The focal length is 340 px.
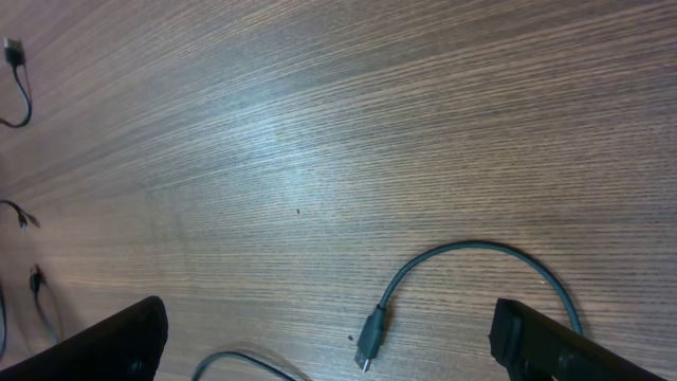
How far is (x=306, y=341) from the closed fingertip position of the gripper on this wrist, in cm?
18.3

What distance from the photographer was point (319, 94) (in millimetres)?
232

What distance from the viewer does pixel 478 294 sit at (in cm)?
20.0

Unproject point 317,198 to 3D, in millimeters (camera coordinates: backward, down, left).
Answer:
(-241, 6, 12)

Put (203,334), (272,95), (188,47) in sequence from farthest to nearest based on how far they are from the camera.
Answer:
(203,334)
(188,47)
(272,95)

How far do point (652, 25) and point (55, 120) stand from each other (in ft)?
1.686

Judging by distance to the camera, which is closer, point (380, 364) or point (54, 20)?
point (380, 364)

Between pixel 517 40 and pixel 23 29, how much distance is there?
0.515 metres

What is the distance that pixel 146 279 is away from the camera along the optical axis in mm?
339

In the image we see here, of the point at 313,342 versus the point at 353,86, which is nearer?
the point at 353,86

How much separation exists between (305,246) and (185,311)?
0.153 m

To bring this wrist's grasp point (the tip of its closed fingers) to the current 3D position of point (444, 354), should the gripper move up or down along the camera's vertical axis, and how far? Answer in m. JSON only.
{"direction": "down", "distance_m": 0.068}

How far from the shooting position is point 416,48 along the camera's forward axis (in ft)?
0.658

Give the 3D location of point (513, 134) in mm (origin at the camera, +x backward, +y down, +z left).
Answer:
(-183, -29, -96)

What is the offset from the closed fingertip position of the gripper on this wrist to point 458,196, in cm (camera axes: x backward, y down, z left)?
(-10.4, -3.1, -7.2)

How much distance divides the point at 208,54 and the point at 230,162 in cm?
8.8

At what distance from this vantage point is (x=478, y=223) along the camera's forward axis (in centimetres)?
19.5

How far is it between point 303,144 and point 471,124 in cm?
11.1

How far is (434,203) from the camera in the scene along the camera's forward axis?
20.6 centimetres

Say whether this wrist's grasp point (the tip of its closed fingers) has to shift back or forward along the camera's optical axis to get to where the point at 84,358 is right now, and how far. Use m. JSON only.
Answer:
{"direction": "back", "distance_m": 0.031}

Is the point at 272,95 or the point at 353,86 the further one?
the point at 272,95

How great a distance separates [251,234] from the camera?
0.892 ft

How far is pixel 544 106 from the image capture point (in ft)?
0.575

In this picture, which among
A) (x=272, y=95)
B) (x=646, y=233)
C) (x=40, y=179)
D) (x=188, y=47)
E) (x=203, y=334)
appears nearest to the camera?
(x=646, y=233)

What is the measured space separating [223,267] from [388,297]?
0.145m

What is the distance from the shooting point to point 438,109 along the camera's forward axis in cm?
19.9

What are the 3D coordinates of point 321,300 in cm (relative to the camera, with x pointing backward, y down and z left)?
(-24.9, 8.0, 1.0)
